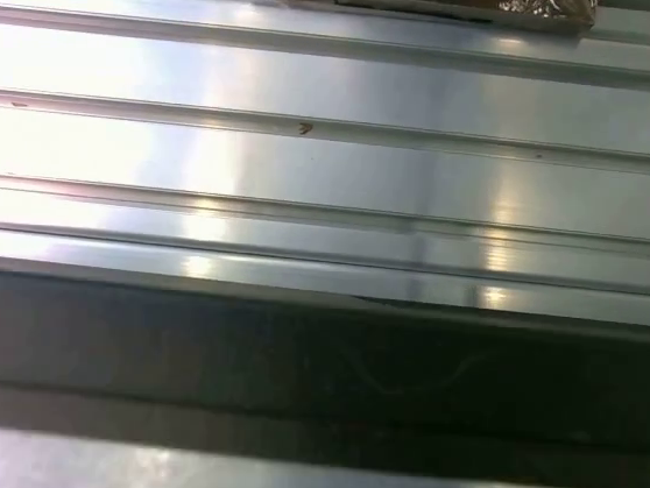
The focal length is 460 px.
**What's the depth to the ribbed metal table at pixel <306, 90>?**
Roughly 0.224 m.

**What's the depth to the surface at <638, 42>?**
Roughly 0.225 m.

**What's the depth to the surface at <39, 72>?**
Roughly 0.223 m.

